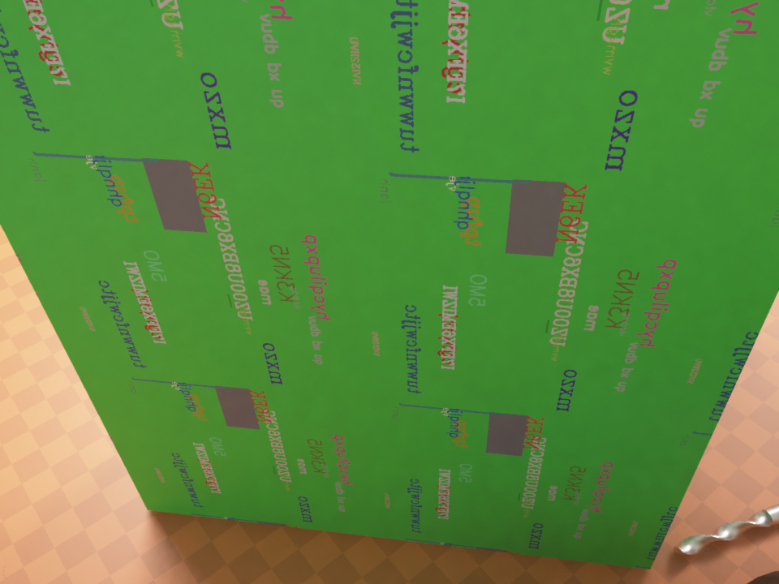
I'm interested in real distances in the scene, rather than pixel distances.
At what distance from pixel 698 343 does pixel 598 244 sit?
1.79 inches

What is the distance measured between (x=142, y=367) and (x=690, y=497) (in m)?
0.227

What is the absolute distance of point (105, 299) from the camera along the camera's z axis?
0.750 feet

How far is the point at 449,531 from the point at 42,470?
18.4cm

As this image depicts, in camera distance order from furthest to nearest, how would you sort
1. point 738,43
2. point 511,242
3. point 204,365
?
point 204,365
point 511,242
point 738,43

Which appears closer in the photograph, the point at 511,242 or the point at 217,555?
the point at 511,242

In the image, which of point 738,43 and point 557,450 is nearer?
point 738,43

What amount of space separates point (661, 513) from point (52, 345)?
302mm

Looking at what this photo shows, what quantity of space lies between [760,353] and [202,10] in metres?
0.320

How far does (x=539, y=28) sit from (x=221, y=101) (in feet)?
0.235

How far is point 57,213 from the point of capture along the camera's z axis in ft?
0.675

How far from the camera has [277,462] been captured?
0.921 feet

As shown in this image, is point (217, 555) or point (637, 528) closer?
point (637, 528)

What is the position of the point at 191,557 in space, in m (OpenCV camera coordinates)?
(-0.080, 0.108, 0.308)

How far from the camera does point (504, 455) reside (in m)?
0.256

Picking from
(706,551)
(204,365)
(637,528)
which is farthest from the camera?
(706,551)

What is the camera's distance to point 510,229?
18.7cm

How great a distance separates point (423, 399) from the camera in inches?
9.48

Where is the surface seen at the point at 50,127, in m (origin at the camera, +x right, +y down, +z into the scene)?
(-0.082, -0.040, 0.185)

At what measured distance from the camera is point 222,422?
0.877 feet

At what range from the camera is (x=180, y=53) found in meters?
0.166

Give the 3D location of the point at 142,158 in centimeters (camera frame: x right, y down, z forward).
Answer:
(-6.1, -3.3, 18.8)

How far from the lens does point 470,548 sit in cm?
30.7
